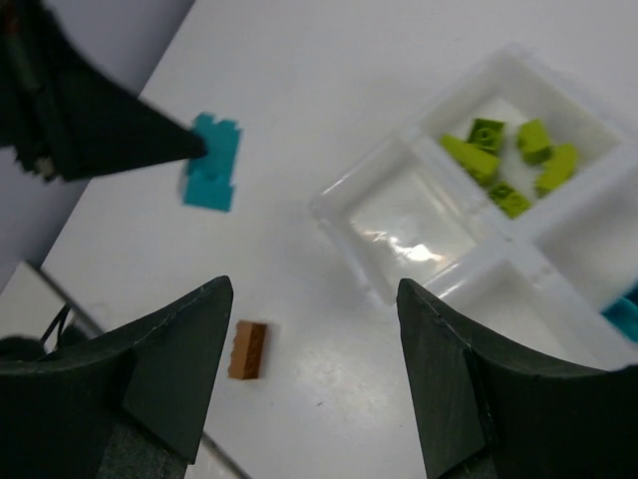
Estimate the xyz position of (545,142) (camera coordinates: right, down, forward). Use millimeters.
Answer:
(200, -87, 354)

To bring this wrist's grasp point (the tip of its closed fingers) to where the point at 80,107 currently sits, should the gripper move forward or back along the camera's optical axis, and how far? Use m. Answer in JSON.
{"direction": "forward", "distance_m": 0.068}

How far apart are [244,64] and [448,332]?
60.0 centimetres

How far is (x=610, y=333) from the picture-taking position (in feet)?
0.864

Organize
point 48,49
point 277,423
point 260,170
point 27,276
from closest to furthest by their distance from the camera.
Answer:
point 48,49 → point 277,423 → point 260,170 → point 27,276

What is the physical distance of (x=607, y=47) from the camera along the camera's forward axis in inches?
15.17

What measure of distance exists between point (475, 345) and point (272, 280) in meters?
0.404

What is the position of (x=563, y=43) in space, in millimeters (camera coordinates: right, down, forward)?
(248, -203, 405)

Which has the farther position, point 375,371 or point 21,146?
point 375,371

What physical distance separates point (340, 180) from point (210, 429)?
1.065 ft

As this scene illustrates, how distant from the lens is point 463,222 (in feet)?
1.294

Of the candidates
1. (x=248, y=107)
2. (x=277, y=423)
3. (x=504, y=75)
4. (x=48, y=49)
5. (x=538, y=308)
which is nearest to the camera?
(x=48, y=49)

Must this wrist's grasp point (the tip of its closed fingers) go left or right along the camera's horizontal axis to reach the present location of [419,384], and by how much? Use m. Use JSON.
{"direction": "right", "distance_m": 0.032}

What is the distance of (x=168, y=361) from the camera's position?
92 millimetres

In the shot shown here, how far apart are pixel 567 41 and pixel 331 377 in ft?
1.410

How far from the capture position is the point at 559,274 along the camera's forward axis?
0.931 ft

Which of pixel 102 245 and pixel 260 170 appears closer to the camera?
pixel 260 170

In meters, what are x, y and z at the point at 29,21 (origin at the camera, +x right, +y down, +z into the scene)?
(-0.149, -0.108, 0.194)

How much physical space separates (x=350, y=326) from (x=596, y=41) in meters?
0.385

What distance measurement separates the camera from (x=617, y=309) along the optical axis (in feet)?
1.017

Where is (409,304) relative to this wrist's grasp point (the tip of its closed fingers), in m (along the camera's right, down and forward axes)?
(0.031, 0.003, -0.027)

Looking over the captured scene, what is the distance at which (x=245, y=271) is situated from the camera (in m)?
0.492

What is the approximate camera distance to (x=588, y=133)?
1.056ft

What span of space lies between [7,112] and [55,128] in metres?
0.021

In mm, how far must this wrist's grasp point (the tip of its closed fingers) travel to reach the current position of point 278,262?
331

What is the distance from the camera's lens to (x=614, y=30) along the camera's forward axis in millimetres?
387

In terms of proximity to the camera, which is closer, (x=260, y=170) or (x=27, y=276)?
(x=260, y=170)
